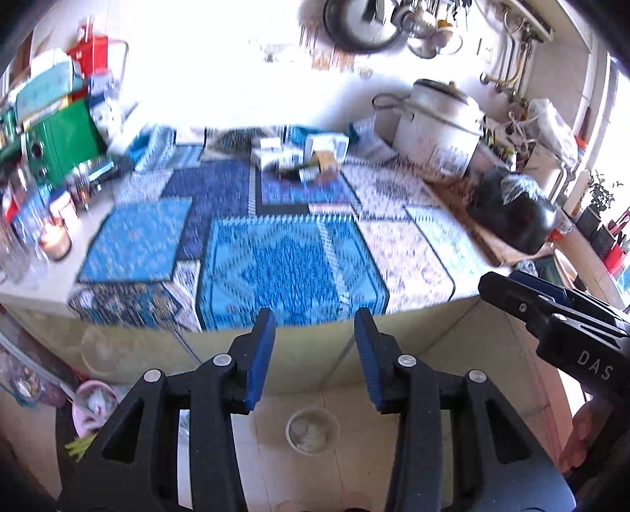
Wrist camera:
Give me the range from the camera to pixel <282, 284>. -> 31.4 cm from the camera.
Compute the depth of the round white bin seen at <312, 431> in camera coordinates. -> Its depth is about 70.0 cm.
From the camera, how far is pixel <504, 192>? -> I'd estimate 40.0 cm.
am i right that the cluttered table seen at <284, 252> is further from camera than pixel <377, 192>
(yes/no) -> No
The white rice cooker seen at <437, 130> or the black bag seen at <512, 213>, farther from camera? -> the white rice cooker
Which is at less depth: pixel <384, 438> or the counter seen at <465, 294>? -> The counter seen at <465, 294> is closer to the camera.
